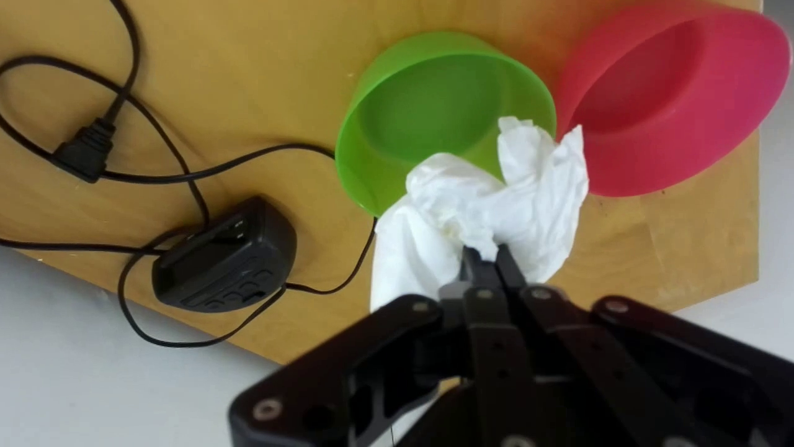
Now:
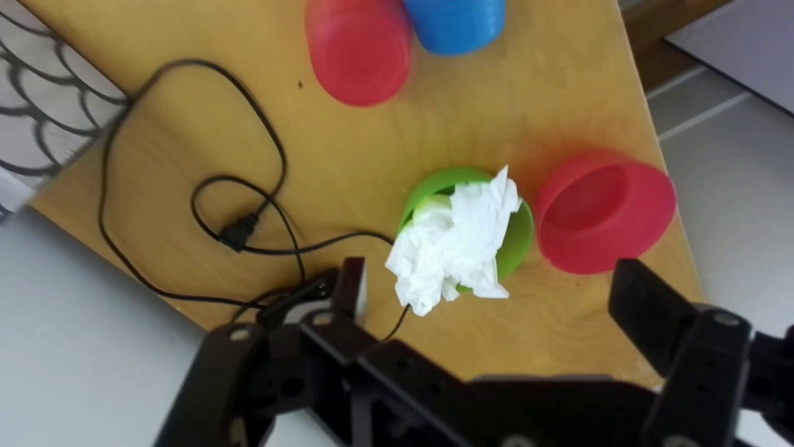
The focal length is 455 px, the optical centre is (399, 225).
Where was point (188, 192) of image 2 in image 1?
out of view
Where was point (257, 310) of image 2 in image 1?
[155, 257]
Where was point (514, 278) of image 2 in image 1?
hidden
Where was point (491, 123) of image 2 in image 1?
out of view
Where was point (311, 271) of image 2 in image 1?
[221, 204]
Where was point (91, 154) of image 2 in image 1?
out of view
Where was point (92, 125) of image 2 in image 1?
out of view
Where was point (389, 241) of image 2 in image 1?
[330, 154]
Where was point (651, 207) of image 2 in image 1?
[735, 92]
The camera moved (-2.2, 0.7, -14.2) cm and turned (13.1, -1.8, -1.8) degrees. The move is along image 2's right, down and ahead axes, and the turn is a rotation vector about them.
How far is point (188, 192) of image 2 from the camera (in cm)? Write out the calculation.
In image 1: out of view, so can't triangulate
Estimated depth ≈ 39.1 cm
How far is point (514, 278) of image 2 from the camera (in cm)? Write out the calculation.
In image 1: hidden, so can't triangulate
Estimated depth ≈ 48.1 cm
